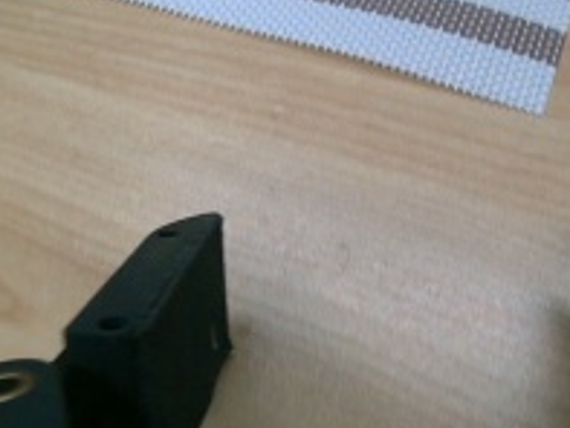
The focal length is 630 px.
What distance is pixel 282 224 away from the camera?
11.9 centimetres

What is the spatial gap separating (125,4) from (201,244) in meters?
0.093

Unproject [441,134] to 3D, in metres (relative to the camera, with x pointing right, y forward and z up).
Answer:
(0.032, 0.126, 0.016)

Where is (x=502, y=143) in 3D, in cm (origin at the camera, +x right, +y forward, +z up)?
(4.4, 12.3, 1.4)

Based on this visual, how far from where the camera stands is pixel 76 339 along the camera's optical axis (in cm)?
6.5

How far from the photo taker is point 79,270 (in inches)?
4.64

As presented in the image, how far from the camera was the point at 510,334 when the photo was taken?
103 mm

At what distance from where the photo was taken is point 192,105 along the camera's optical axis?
0.445ft

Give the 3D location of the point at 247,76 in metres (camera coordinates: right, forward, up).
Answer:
(-0.008, 0.138, 0.030)

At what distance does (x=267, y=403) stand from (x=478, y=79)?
0.080 metres

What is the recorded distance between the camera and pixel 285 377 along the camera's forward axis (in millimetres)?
104

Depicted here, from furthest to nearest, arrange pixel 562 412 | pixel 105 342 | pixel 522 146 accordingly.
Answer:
pixel 522 146, pixel 562 412, pixel 105 342

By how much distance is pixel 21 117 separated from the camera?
0.454ft

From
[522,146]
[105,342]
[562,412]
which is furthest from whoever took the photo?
[522,146]

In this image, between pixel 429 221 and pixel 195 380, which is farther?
pixel 429 221

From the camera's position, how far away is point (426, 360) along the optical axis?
0.102 meters

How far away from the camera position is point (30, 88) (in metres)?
0.142

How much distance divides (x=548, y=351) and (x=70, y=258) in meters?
0.086

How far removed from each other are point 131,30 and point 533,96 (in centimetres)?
9.1

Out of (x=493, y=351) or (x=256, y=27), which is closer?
(x=493, y=351)

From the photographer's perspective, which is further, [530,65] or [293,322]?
[530,65]
